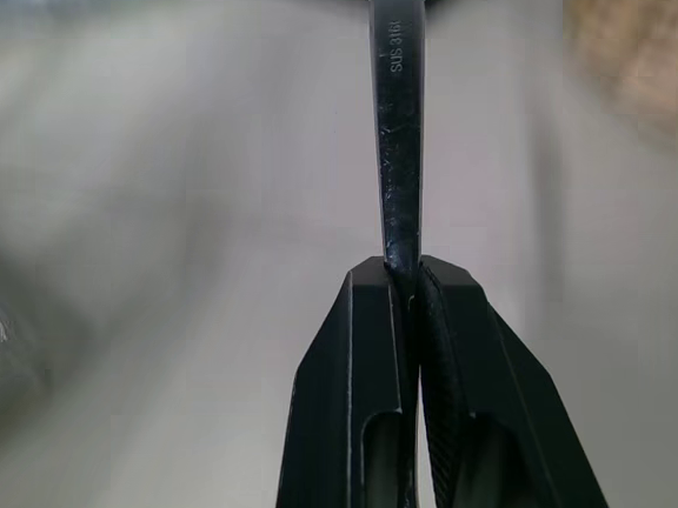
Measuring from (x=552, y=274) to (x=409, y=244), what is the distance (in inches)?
5.71

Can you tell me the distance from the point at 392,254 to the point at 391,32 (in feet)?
0.124

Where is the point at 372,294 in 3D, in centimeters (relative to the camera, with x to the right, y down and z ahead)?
(0.6, 0.7, 7.7)

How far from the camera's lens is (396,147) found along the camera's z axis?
0.080m

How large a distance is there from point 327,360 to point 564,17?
0.807 ft

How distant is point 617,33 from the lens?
22.0cm

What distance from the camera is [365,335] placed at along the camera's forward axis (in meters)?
0.068

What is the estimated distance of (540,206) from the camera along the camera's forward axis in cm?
22.2

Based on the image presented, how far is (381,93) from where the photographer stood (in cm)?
7.9

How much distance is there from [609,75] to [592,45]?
18 millimetres

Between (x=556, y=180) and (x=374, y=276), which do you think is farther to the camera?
(x=556, y=180)

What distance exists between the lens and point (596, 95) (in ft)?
0.831

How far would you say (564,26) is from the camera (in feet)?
0.777

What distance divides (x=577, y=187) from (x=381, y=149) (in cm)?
18.1

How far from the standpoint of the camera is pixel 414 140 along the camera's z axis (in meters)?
0.080

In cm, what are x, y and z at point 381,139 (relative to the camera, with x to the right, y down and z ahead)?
(0.7, -2.0, 8.1)

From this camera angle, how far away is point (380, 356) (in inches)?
2.53

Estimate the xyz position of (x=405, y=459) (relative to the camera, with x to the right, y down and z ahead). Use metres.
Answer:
(0.009, 0.028, 0.064)

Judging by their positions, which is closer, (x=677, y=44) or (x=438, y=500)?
(x=438, y=500)
